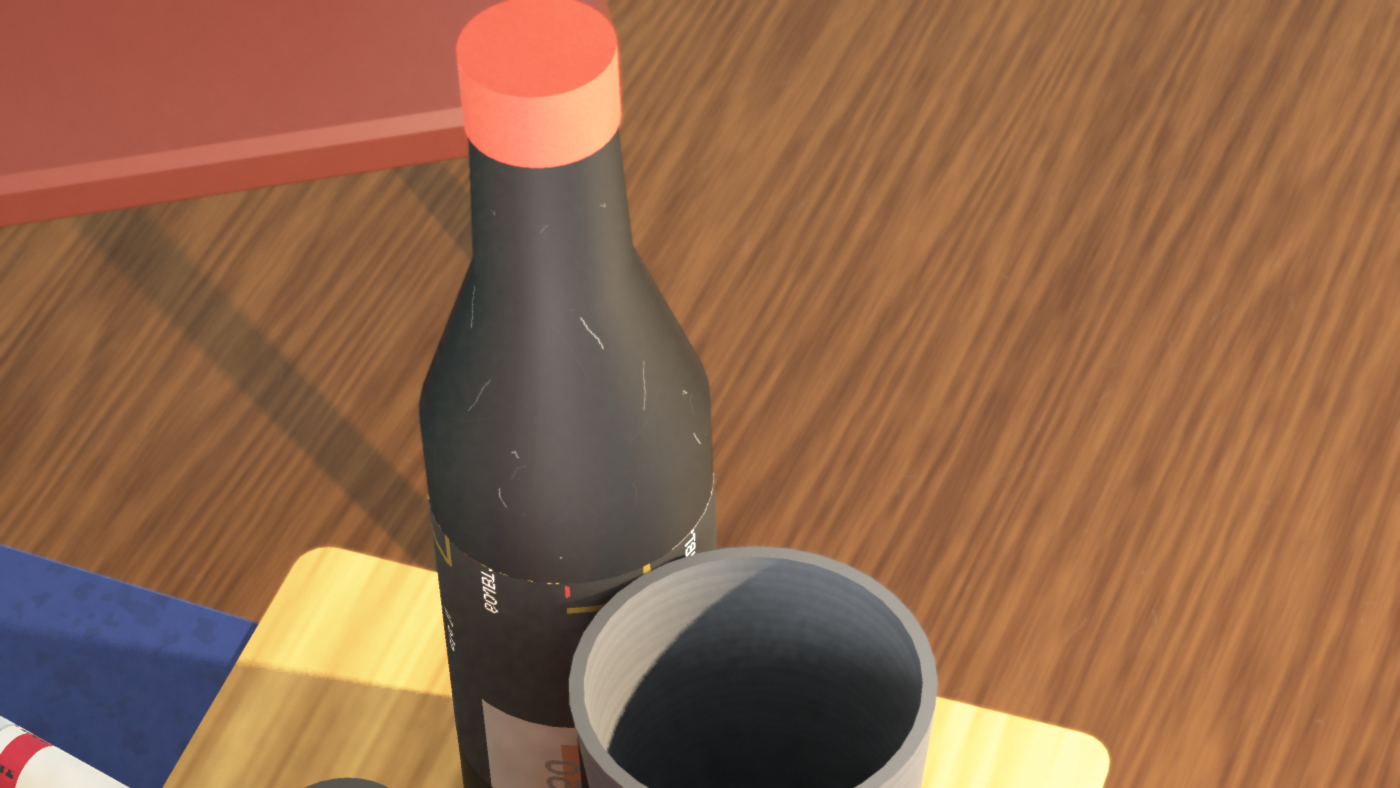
The estimated distance from the point at [517, 162] to the bottle near [551, 395] is 0.05 m.
Seen from the camera, the bottle near [551, 395] lies at a depth of 0.69 m.
The Euclidean distance from the point at [362, 253] to the point at [1305, 201] measures 0.60 m.
Of the point at [362, 253] and the point at [517, 162], the lower depth value goes to the point at [517, 162].
The point at [531, 213] is at a depth of 0.67 m.
From where the picture was taken, the point at [629, 696] is about 0.73 m away.
Between the point at [1362, 749] and the point at [1305, 201], the lens is nearest to the point at [1362, 749].
The camera depth at the point at [1207, 40] is 2.35 m.
